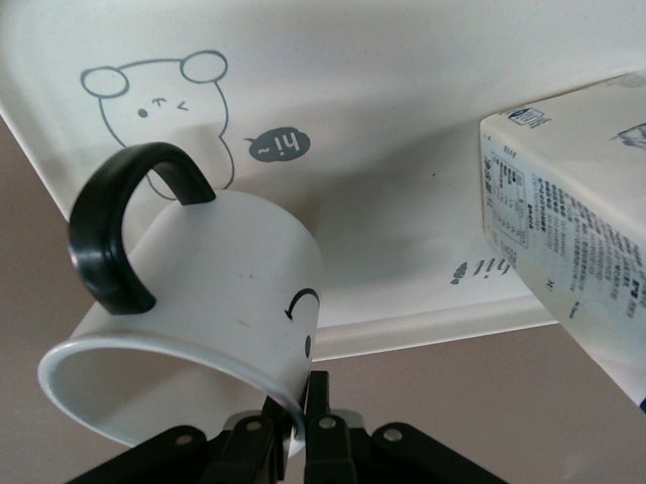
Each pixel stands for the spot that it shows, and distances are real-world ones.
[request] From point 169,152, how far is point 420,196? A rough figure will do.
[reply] Approximately 12 cm
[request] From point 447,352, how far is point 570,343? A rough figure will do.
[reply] Approximately 9 cm
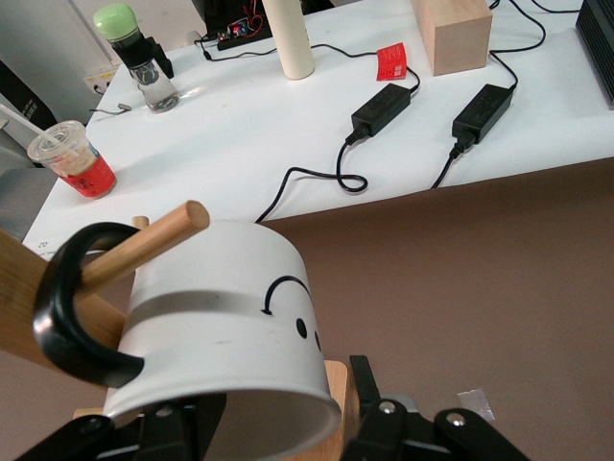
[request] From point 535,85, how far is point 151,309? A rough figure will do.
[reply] Approximately 70 cm
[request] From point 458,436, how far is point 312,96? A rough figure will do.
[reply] Approximately 72 cm
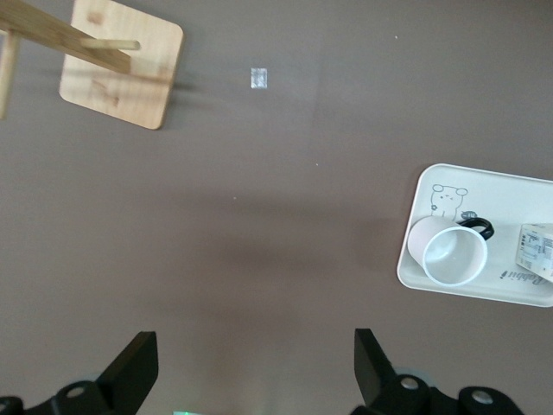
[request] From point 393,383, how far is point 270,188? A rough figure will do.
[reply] Approximately 46 cm
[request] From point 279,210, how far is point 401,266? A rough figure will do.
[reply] Approximately 23 cm
